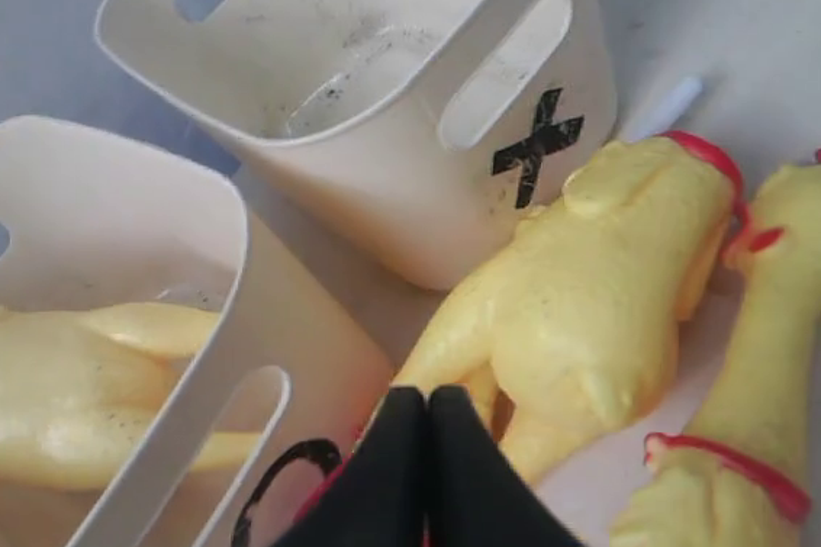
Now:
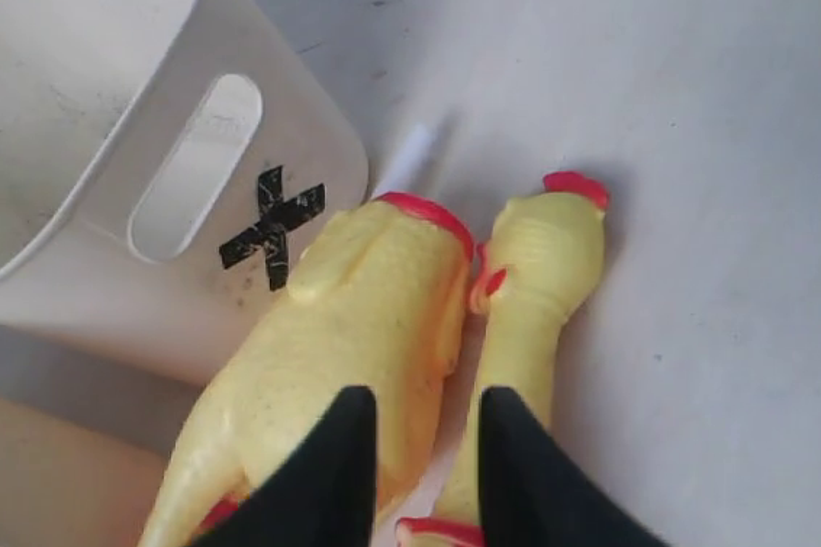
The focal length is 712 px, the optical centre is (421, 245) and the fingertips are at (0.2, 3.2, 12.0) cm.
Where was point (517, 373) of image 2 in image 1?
[786, 328]
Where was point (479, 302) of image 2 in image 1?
[735, 258]
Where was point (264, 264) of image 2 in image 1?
[518, 181]
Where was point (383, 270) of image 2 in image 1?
[667, 201]
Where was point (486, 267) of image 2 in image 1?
[750, 225]
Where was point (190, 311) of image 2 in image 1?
[454, 206]
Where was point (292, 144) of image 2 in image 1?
[576, 69]
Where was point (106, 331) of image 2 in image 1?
[383, 207]
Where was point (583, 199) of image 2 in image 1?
out of view
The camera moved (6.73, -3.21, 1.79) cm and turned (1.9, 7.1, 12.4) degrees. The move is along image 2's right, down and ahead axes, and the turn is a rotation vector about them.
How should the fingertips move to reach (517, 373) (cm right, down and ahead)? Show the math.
Match in image 1: (786, 328)
Lens distortion: small
Without the rotation = (786, 328) rotated by (-1.9, -7.1, -12.4) degrees = (693, 280)
Shift in x = 693 - 517 = 176 px
Pixels from centre = 693 - 421 = 272 px
Depth = (focal length * move right - pixels from centre * move ahead) / shift = (712 * 6.73 - 272 * 1.79) / 176 = (4791.76 - 486.88) / 176 = 4304.88 / 176 = 24.5 cm
Right of the camera = (x - centre x) * depth / focal length = (517 - 421) * 24.5 / 712 = 3.3 cm
Down from the camera = (y - centre y) * depth / focal length = (373 - 245) * 24.5 / 712 = 4.4 cm
Offset = (right, down, depth) - fingertips = (3.3, 4.4, 24.5) - (0.2, 3.2, 12.0) = (3.1, 1.2, 12.5) cm
Between the fingers? no
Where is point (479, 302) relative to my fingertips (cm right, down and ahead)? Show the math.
Match in image 1: (735, 258)
Lens distortion: small
Without the rotation = (735, 258) rotated by (-1.9, -7.1, -12.4) degrees = (633, 225)
Shift in x = 633 - 479 = 154 px
Pixels from centre = 633 - 421 = 212 px
Depth = (focal length * move right - pixels from centre * move ahead) / shift = (712 * 6.73 - 212 * 1.79) / 154 = (4791.76 - 379.48) / 154 = 4412.28 / 154 = 28.7 cm
Right of the camera = (x - centre x) * depth / focal length = (479 - 421) * 28.7 / 712 = 2.3 cm
Down from the camera = (y - centre y) * depth / focal length = (302 - 245) * 28.7 / 712 = 2.3 cm
Offset = (right, down, depth) - fingertips = (2.3, 2.3, 28.7) - (0.2, 3.2, 12.0) = (2.1, -0.9, 16.7) cm
Between the fingers? no
